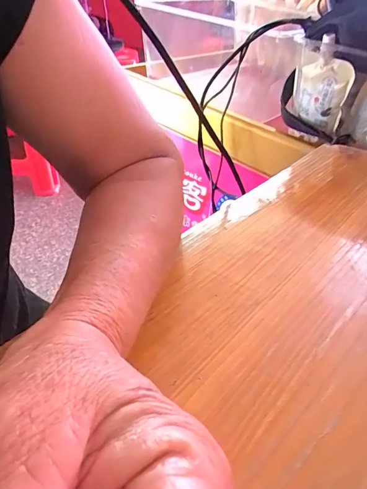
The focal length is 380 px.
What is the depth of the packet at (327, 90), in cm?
54.2
